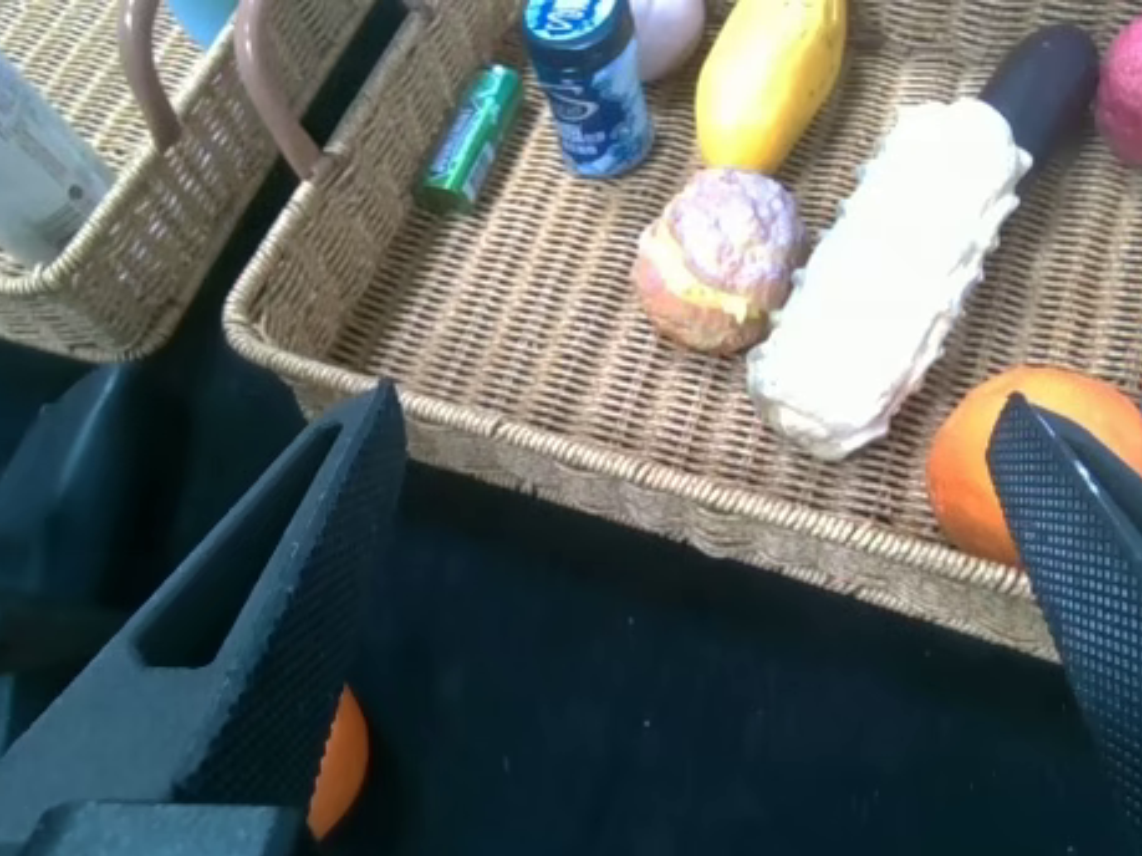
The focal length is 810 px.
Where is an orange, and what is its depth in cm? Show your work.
Location: (347, 757)
Endpoints: (324, 836), (360, 709)
Apparent size = √((360 − 324)² + (836 − 709)²) = 132 px
Physical size ≈ 4.5 cm
Distance from the camera = focal length × physical size ÷ apparent size = 810 × 4.5 ÷ 132 = 27.6 cm
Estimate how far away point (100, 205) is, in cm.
35.6
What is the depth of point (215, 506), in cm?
36.7
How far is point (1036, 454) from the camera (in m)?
0.116
